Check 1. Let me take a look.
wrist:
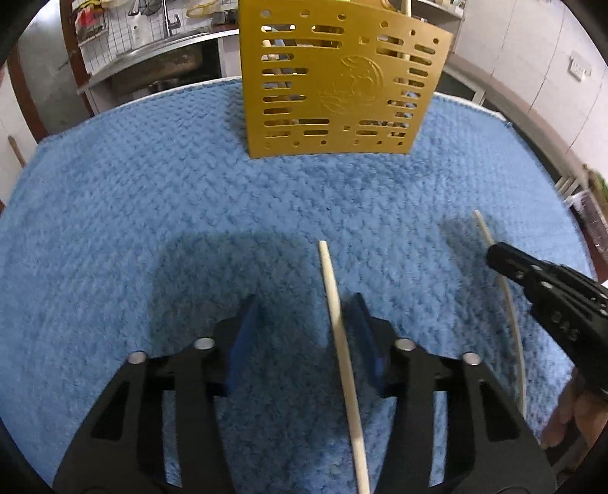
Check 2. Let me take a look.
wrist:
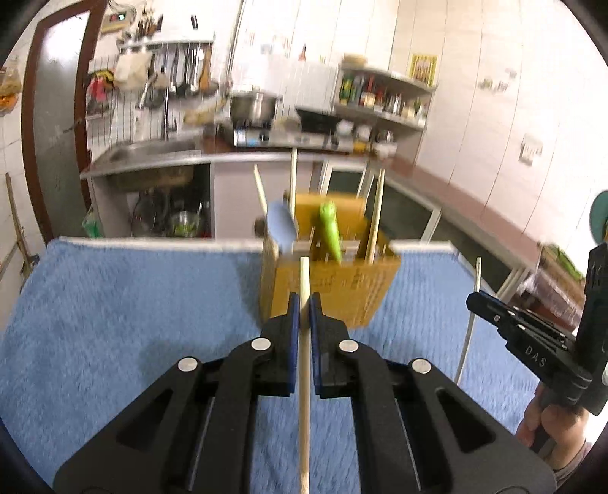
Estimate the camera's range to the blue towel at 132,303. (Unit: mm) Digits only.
270
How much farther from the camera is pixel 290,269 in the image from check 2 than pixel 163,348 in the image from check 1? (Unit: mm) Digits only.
113
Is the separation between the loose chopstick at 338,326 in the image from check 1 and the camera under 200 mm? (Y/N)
Y
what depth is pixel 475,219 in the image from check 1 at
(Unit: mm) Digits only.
169
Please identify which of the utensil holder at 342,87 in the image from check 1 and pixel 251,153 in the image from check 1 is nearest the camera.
utensil holder at 342,87 in the image from check 1
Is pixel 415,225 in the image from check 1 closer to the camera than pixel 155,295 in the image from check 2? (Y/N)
Y
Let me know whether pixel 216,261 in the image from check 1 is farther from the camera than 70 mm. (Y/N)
Y
